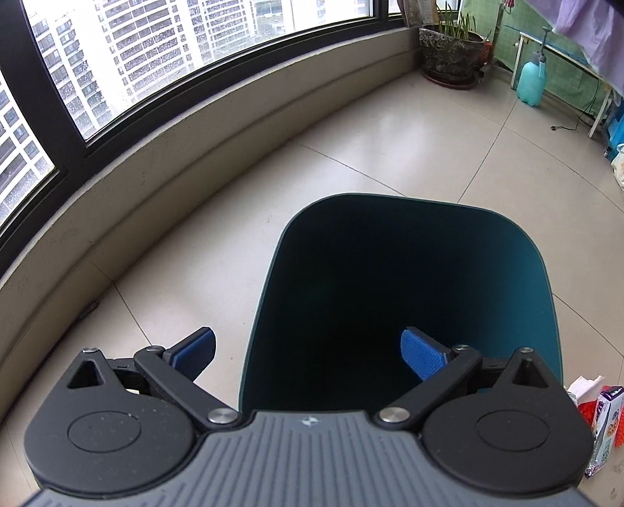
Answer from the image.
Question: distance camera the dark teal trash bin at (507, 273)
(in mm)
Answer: 224 millimeters

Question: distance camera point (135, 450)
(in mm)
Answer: 41 millimeters

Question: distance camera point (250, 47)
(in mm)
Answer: 593 millimeters

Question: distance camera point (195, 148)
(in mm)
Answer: 567 millimeters

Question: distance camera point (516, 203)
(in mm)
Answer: 585 millimeters

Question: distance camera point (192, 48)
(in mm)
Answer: 496 millimeters

